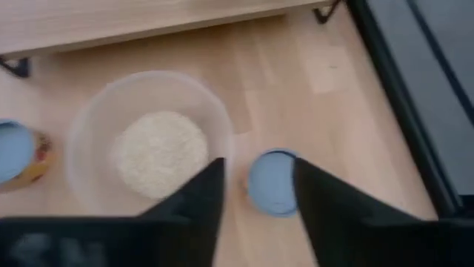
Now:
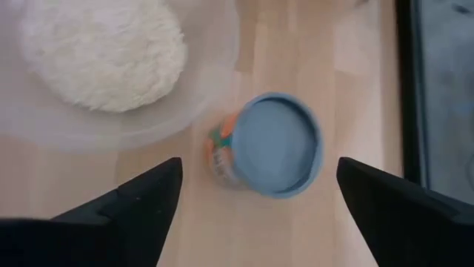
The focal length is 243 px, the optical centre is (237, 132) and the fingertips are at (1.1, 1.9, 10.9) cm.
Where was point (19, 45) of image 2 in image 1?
[122, 178]
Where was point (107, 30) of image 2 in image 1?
[159, 148]
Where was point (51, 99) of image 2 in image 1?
[144, 200]
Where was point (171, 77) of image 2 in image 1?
[202, 159]
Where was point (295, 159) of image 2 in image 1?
[290, 188]
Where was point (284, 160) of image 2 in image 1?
[283, 192]
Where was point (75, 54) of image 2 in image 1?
[148, 170]
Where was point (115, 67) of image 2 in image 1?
[170, 167]
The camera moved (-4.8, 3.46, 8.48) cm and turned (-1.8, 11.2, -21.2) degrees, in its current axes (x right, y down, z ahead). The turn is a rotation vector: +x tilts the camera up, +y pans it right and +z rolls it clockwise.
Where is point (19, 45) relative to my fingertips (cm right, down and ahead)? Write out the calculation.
In image 1: (122, 178)
Lens distortion: small
With the camera's turn undone = (122, 178) rotated by (1.8, -11.2, 21.2) degrees = (49, 116)
Disparity in y = 116 - 45 = 71 px
Pixels from centre = 116 - 132 = -16 px
Depth = (focal length × move down - pixels from centre × move ahead) / disparity = (243 × 3.46 - (-16) × 8.48) / 71 = (840.78 - (-135.68)) / 71 = 976.46 / 71 = 13.8 cm
Right of the camera = (x - centre x) × depth / focal length = (19 - 237) × 13.8 / 243 = -12.4 cm
Down from the camera = (y - centre y) × depth / focal length = (45 - 132) × 13.8 / 243 = -4.9 cm
From the fingertips = (right, down, depth) - fingertips = (-12.4, -4.9, 13.8) - (1.1, 1.9, 10.9) = (-13.5, -6.8, 2.9) cm
Between the fingers? no
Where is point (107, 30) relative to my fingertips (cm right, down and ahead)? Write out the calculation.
In image 1: (159, 148)
Lens distortion: small
With the camera's turn undone = (159, 148) rotated by (1.8, -11.2, 21.2) degrees = (104, 100)
Disparity in y = 100 - 30 = 70 px
Pixels from centre = 100 - 132 = -32 px
Depth = (focal length × move down - pixels from centre × move ahead) / disparity = (243 × 3.46 - (-32) × 8.48) / 70 = (840.78 - (-271.36)) / 70 = 1112.14 / 70 = 15.9 cm
Right of the camera ≈ -8.6 cm
Down from the camera ≈ -6.8 cm
From the fingertips = (right, down, depth) - fingertips = (-8.6, -6.8, 15.9) - (1.1, 1.9, 10.9) = (-9.7, -8.7, 5.0) cm
Between the fingers? no
